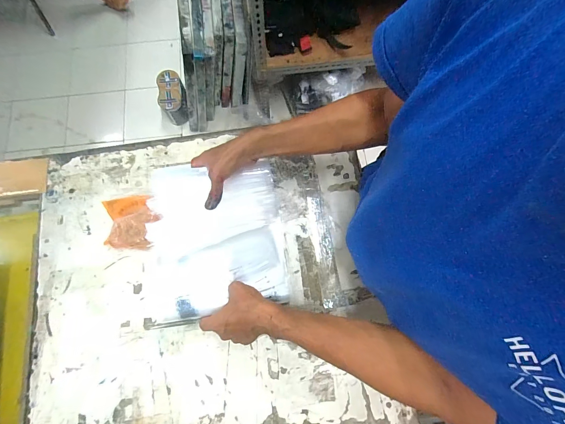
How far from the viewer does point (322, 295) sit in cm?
53.9

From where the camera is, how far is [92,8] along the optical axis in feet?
5.315

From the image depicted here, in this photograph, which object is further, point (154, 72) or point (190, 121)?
point (154, 72)

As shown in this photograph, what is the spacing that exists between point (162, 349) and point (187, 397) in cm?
9.1

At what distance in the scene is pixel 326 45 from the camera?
44.18 inches

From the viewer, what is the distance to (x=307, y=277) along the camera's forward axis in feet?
1.796

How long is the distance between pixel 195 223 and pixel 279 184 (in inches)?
7.12

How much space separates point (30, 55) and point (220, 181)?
169.5 cm

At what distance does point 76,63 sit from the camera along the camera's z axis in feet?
5.179

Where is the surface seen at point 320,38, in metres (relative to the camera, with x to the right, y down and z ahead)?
(0.141, -0.654, 1.110)

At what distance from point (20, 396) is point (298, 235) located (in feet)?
1.792

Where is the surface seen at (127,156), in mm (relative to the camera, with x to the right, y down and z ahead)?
(-318, -115, 605)

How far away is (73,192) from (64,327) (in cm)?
25.4

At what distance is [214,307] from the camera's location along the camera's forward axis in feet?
1.593

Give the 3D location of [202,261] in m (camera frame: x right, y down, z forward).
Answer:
(-0.139, 0.086, 0.514)

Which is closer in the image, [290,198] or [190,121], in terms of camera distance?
[290,198]

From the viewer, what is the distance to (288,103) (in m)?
1.447

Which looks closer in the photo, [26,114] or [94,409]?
[94,409]

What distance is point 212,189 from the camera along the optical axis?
479mm

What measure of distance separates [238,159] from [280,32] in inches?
32.45

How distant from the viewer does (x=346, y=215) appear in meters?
0.573

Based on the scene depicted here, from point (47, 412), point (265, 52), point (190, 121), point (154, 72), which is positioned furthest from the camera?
point (154, 72)

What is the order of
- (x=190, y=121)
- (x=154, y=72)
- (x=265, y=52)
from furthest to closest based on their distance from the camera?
1. (x=154, y=72)
2. (x=190, y=121)
3. (x=265, y=52)
